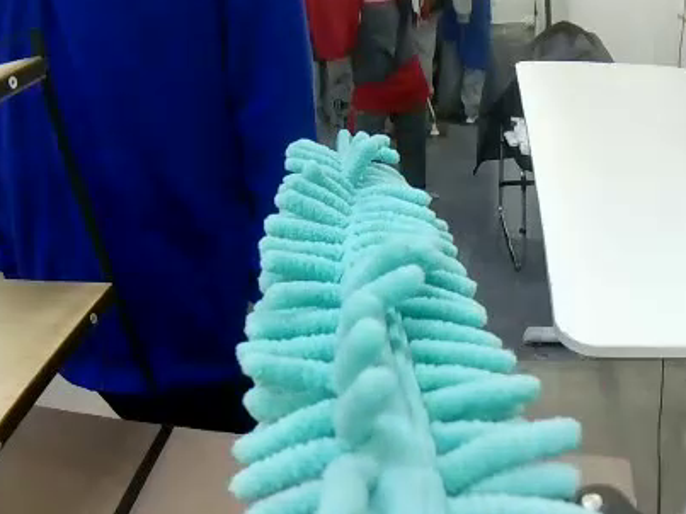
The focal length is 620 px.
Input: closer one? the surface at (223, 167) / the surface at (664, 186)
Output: the surface at (223, 167)
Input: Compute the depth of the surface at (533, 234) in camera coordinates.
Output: approx. 244.4 cm
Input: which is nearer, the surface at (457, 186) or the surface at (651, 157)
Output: the surface at (651, 157)
